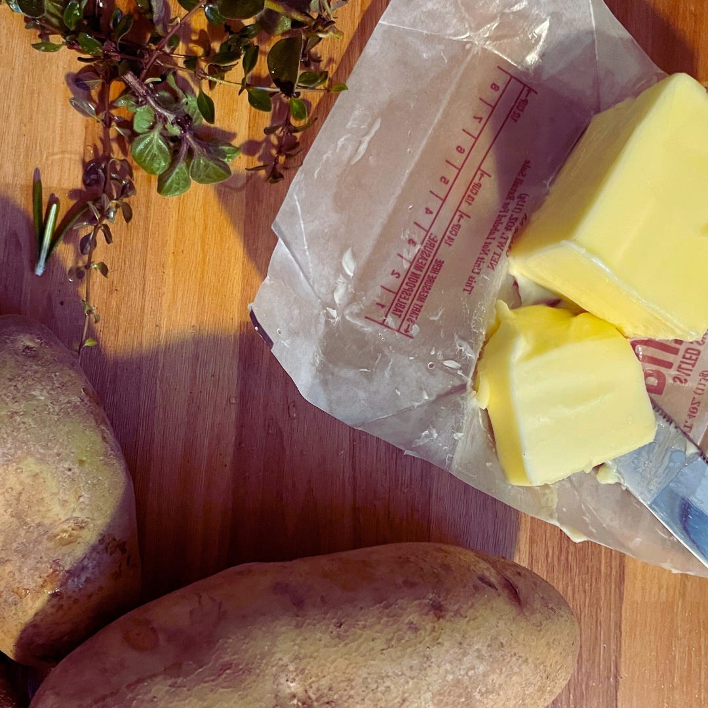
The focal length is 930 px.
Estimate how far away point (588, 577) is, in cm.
27.9
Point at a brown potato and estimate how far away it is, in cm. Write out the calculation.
Position in the image: (337, 636)
Opposite edges: (40, 688), (575, 619)
Span in the image = sqrt((575 - 40)^2 + (688 - 619)^2) = 539 px
Real span: about 13.3 cm
Depth = focal length * real span / span in the image = 930 * 13.3 / 539 = 22.9 cm
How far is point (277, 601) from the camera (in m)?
0.23
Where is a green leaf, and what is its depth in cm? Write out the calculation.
Position in the image: (37, 206)
Opposite edges: (36, 168), (38, 252)
Span in the image = sqrt((38 - 36)^2 + (252 - 168)^2) = 84 px
Real span: about 2.3 cm
Depth = focal length * real span / span in the image = 930 * 2.3 / 84 = 25.5 cm
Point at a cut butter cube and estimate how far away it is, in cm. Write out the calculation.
Position in the image: (560, 394)
Opposite edges: (497, 303), (611, 459)
Span in the image = sqrt((611 - 497)^2 + (459 - 303)^2) = 193 px
Real span: about 5.4 cm
Depth = focal length * real span / span in the image = 930 * 5.4 / 193 = 26.0 cm
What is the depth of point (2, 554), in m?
0.23
